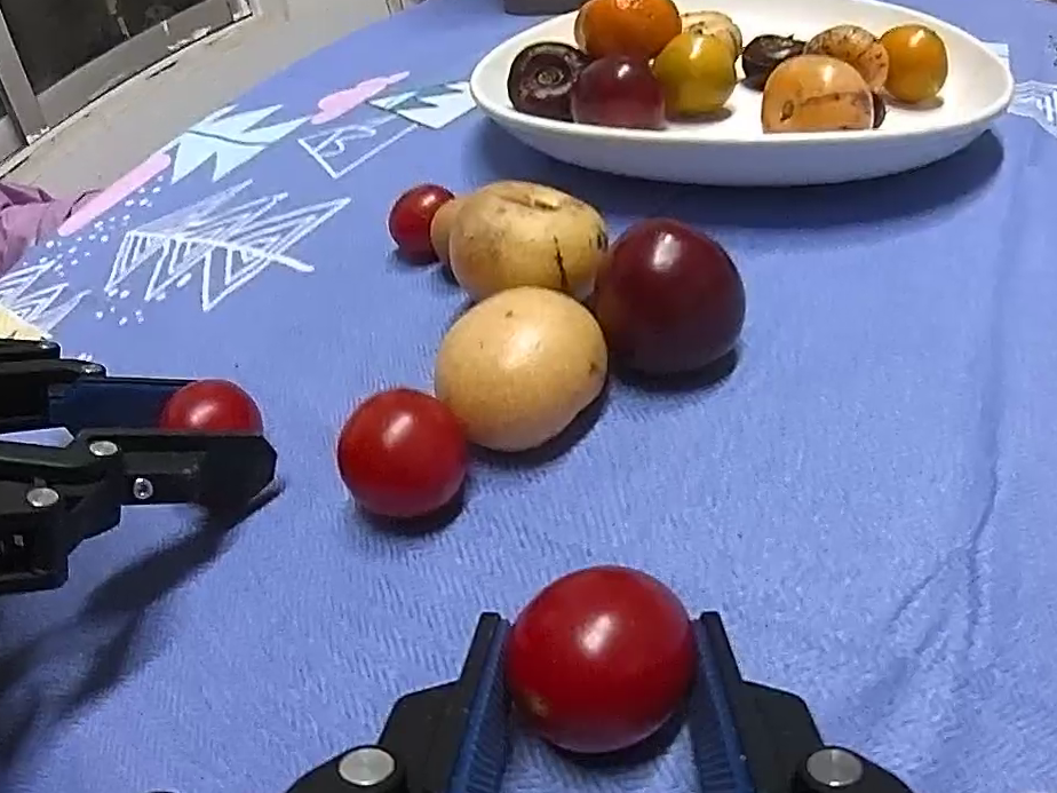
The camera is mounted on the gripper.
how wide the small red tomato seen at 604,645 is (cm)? 2.8 centimetres
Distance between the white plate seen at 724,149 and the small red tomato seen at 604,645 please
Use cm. 17.5 centimetres
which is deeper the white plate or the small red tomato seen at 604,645 the white plate
